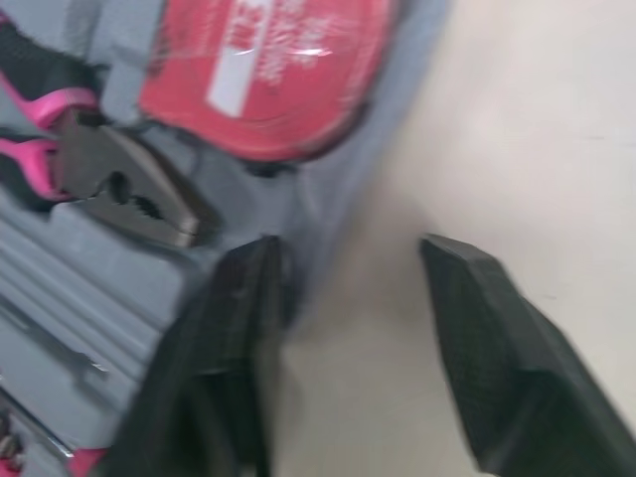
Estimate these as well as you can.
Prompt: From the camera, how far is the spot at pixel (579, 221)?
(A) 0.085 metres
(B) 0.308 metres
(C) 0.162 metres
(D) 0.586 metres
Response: (A)

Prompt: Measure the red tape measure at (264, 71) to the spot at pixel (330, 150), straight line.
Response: 0.022 metres

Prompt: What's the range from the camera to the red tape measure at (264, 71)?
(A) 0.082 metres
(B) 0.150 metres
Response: (A)

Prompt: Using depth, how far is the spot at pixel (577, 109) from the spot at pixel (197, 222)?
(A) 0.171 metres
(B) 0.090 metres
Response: (B)

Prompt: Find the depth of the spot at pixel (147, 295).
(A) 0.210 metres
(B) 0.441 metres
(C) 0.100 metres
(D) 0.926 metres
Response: (C)

